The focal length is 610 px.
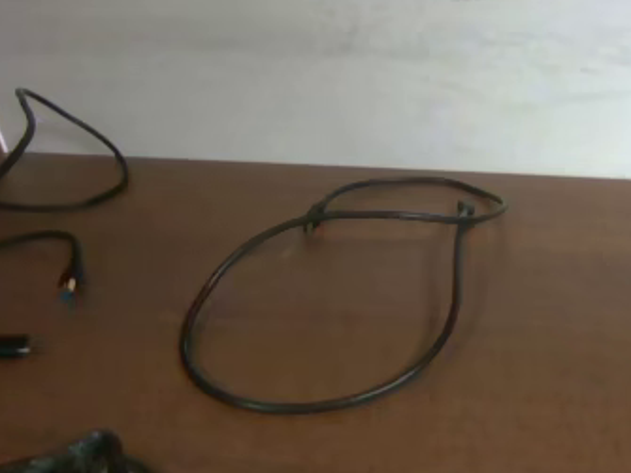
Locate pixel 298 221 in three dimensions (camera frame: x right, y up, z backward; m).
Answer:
(-0.012, 0.013, -0.538)

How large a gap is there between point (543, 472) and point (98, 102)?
58.7cm

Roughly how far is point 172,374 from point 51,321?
0.114m

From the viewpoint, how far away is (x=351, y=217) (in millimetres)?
543

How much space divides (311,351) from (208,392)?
0.065 meters

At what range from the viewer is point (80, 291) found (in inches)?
18.95

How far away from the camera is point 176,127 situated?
26.85 inches

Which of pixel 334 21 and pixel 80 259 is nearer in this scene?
pixel 80 259

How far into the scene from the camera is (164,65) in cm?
65.1

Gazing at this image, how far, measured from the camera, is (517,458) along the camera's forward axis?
0.963ft

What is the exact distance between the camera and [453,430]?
31.6cm

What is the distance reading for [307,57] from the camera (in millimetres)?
605

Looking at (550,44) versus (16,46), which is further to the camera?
(16,46)

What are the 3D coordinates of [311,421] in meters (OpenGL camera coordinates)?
(-0.001, -0.100, -0.336)

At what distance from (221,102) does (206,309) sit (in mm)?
283

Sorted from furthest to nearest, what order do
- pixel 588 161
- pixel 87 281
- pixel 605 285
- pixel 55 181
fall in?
1. pixel 55 181
2. pixel 588 161
3. pixel 87 281
4. pixel 605 285

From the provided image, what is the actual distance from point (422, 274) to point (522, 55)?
0.795ft

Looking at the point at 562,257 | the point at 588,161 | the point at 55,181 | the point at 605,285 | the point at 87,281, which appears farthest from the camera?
the point at 55,181

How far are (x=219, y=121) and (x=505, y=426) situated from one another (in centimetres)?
46.0

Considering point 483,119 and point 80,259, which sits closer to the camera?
point 80,259

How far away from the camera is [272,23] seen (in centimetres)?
59.9

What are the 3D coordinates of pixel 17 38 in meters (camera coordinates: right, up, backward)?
(-0.293, 0.199, -0.684)

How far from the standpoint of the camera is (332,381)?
1.184ft
